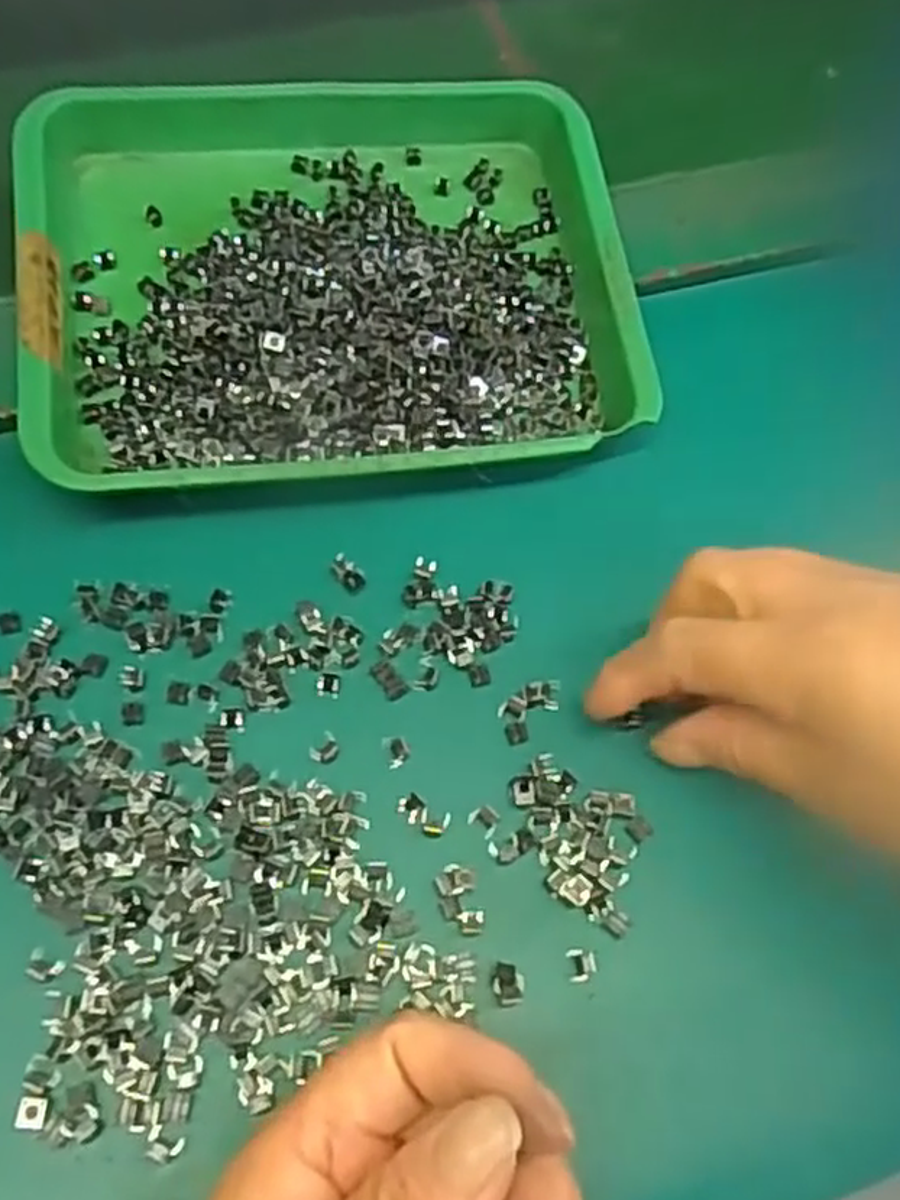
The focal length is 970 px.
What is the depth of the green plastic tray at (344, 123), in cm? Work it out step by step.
Endpoints: (16, 294), (631, 270)
Real size ≈ 22.6 cm
Size in the image = √((631 − 16)² + (294 − 270)²) = 615 px
Distance = focal length × real size / size in the image = 970 × 22.6 / 615 = 35.6 cm
